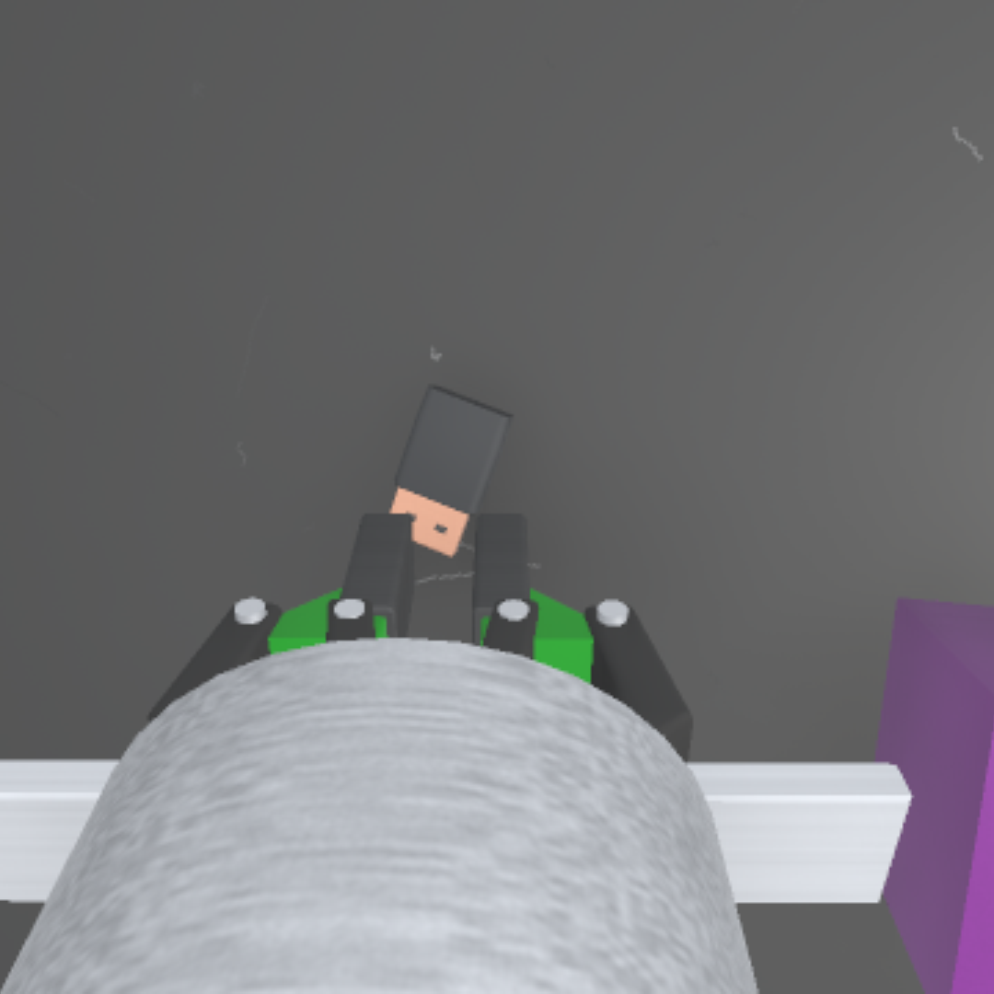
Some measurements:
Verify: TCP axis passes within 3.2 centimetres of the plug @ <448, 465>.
yes
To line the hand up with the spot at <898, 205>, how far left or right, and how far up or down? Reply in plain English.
Move the gripper 7.8 centimetres right and 6.0 centimetres up.
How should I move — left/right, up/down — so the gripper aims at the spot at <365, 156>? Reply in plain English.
Adjust 1.4 centimetres left and 6.6 centimetres up.
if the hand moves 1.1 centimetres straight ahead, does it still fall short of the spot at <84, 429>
yes
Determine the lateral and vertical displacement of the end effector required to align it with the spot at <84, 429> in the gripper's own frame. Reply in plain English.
It needs 7.4 centimetres left and 1.4 centimetres up.
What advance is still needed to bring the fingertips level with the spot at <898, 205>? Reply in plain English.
About 1.4 centimetres, forward only.
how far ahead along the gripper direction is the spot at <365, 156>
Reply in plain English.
3.2 centimetres or so.
